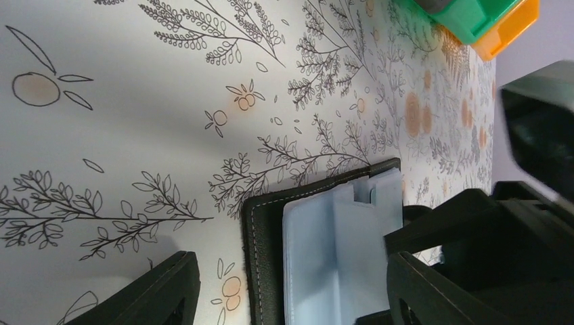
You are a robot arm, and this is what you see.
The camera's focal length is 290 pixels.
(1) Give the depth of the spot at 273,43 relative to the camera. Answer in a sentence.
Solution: From the lens, the spot at 273,43 is about 12.7 centimeters away.
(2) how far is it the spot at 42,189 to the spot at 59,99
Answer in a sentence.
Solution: The 3D distance between the spot at 42,189 and the spot at 59,99 comes to 2.2 centimeters.
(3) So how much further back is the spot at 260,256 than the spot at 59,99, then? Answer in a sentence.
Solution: Subtracting the depth of the spot at 59,99 from that of the spot at 260,256 gives 5.0 centimeters.
